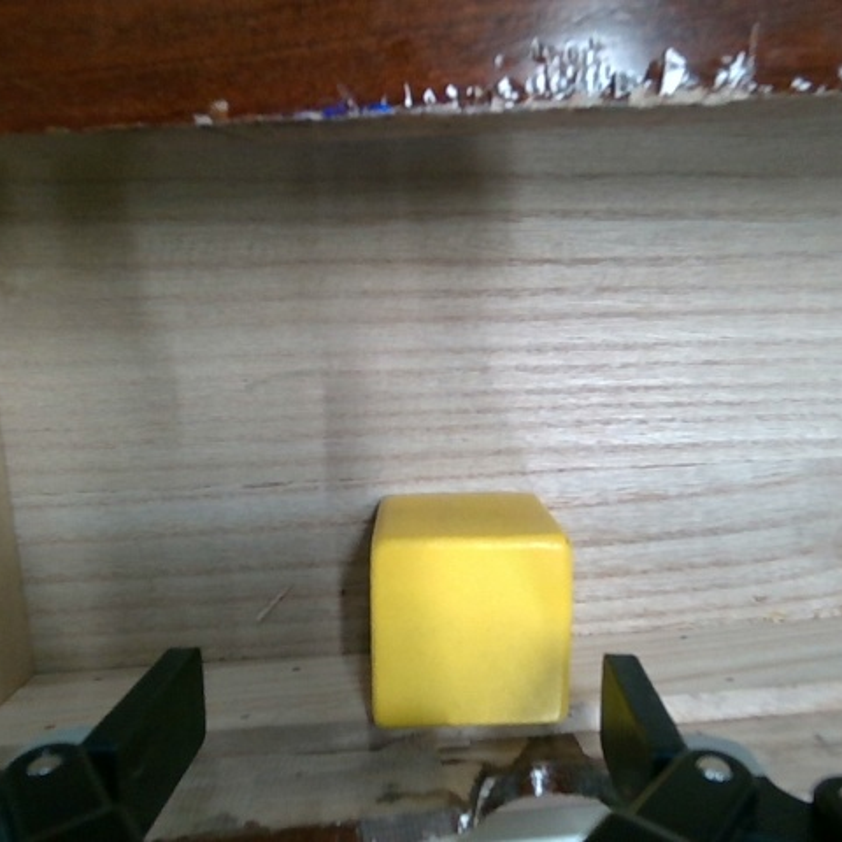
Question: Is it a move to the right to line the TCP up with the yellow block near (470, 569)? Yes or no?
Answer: yes

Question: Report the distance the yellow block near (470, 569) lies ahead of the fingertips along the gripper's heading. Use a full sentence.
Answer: In the gripper's forward direction, the gap from the tips to the yellow block near (470, 569) measures 0.009 meters.

